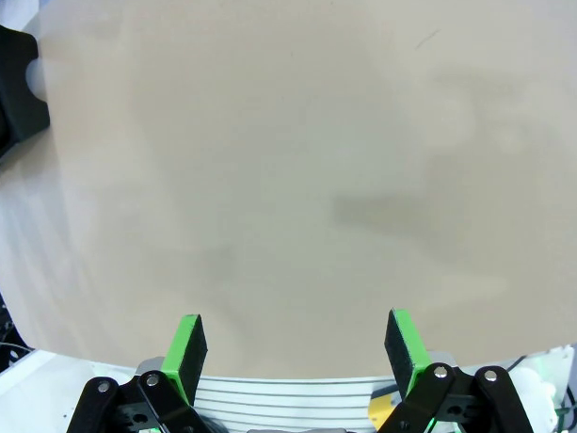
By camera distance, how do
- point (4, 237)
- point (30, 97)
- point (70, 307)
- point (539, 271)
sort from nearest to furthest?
point (539, 271), point (30, 97), point (70, 307), point (4, 237)

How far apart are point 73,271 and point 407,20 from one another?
548 millimetres

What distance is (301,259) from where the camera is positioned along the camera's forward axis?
0.330 meters

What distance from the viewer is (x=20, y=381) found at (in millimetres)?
587

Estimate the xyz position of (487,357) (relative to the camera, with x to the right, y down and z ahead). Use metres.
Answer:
(0.208, 0.146, 0.294)

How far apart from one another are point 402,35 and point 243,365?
0.396 m

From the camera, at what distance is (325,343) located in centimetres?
34.8

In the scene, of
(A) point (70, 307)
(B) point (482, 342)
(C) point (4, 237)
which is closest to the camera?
(B) point (482, 342)

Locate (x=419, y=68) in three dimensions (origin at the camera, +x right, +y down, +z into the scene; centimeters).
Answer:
(10.8, -12.3, 25.2)

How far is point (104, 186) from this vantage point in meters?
0.390

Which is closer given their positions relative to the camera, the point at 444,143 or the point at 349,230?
the point at 444,143

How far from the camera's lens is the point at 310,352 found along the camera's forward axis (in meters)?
0.357

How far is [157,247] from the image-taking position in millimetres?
385

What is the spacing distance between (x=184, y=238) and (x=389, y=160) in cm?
23.1

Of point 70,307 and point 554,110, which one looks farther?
point 70,307

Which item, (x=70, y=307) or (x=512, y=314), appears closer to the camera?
(x=512, y=314)

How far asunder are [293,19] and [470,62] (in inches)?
6.21

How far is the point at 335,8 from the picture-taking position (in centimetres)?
25.8

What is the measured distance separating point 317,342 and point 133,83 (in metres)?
0.352

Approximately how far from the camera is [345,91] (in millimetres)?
276

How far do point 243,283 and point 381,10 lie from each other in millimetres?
299

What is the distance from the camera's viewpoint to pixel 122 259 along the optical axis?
0.411 meters

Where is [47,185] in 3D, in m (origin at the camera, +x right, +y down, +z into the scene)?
(-0.369, -0.049, 0.432)
